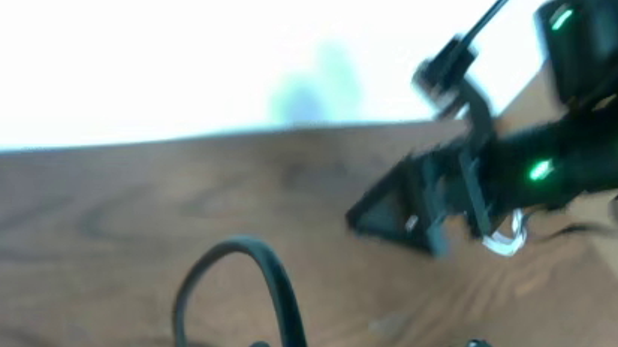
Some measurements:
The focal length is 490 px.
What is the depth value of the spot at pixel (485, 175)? 31 centimetres
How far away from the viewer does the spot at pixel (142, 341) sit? 47 centimetres
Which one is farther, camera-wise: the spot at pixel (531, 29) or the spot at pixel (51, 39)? The spot at pixel (531, 29)
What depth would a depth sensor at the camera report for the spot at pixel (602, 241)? 84 centimetres
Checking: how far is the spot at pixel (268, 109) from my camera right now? 67 centimetres
